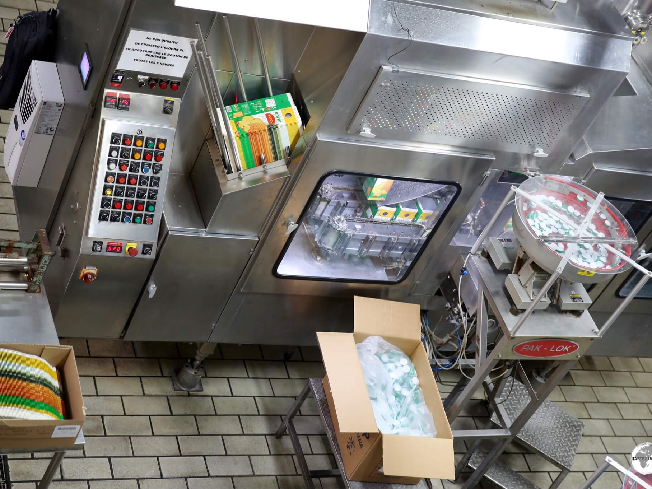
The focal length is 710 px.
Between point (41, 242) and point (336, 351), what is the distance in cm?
160

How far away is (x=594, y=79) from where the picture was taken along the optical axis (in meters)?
3.56

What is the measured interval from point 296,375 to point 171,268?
1.31 metres

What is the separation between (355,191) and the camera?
3.83 m

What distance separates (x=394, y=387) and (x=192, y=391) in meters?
1.18

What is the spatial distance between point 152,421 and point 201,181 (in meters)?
1.35

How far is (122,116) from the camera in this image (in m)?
3.24

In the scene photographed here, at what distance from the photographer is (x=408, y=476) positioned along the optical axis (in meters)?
3.65

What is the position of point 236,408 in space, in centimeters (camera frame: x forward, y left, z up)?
(416, 53, -96)

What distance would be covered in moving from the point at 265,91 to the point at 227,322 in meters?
1.31

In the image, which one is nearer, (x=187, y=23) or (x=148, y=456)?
(x=187, y=23)

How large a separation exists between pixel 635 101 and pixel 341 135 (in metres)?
2.09

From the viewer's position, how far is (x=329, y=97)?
325 centimetres

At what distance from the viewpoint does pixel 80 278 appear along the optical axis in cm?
341

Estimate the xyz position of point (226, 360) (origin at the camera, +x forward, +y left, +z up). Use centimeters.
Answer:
(440, 62, -72)

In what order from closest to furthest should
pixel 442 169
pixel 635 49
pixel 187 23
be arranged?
pixel 187 23, pixel 442 169, pixel 635 49

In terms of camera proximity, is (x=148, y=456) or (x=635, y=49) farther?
(x=635, y=49)

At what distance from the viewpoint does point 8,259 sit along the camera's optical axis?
9.31ft

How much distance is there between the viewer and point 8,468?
131 inches

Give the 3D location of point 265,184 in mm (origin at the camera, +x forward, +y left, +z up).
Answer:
(3452, 293, 291)

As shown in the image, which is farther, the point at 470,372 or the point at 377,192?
the point at 470,372

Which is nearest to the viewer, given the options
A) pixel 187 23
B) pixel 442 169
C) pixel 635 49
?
pixel 187 23

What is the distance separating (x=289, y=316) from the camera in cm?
416
